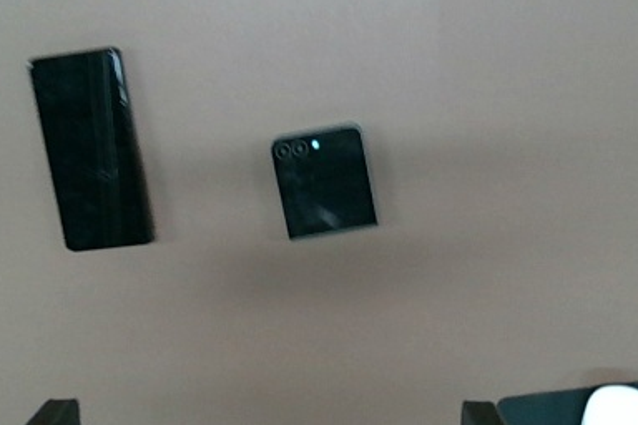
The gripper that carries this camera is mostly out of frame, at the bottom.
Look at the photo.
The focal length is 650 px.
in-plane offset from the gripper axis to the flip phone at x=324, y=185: 19 millimetres to the right, 23 millimetres up
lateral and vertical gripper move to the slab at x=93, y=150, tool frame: 162 millimetres to the left, 50 millimetres up
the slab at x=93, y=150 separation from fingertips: 385 millimetres
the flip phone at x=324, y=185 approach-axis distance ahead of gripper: 346 millimetres
